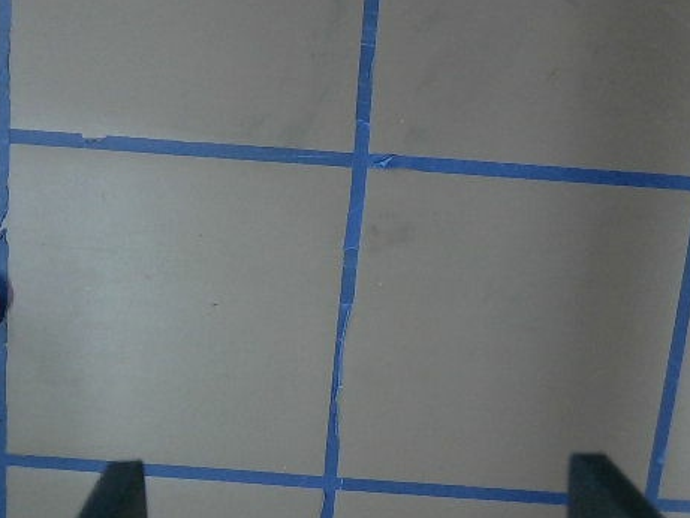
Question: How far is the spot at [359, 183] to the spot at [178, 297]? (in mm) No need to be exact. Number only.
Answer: 150

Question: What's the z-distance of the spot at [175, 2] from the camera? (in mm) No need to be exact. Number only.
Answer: 442

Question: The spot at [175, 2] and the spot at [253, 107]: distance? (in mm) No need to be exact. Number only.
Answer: 85

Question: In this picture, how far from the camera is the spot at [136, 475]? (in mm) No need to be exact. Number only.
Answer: 141

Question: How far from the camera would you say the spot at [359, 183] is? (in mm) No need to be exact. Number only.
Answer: 476

